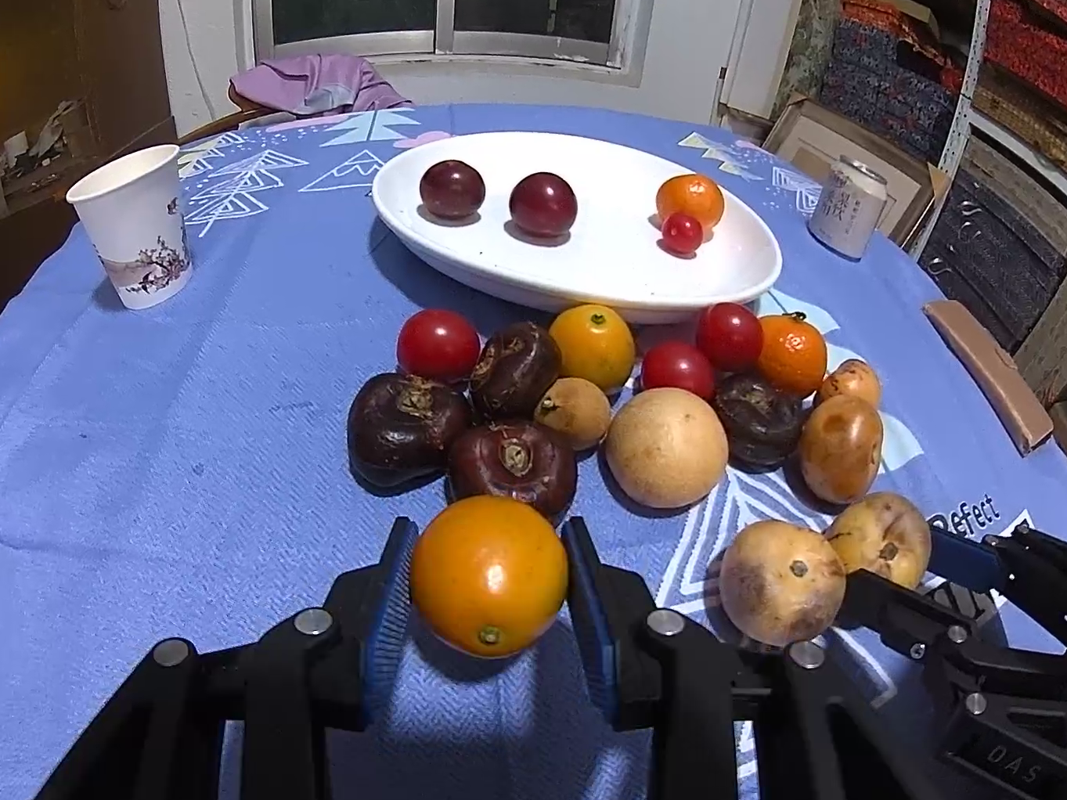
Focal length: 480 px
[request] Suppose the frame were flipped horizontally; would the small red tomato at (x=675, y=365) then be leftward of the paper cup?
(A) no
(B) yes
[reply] (B)
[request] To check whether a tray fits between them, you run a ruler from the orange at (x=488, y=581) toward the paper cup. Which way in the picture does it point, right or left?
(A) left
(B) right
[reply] (A)
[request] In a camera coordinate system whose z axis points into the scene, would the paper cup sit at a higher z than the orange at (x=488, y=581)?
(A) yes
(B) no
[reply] (A)
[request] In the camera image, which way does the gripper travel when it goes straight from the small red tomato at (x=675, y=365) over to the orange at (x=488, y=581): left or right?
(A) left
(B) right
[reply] (A)
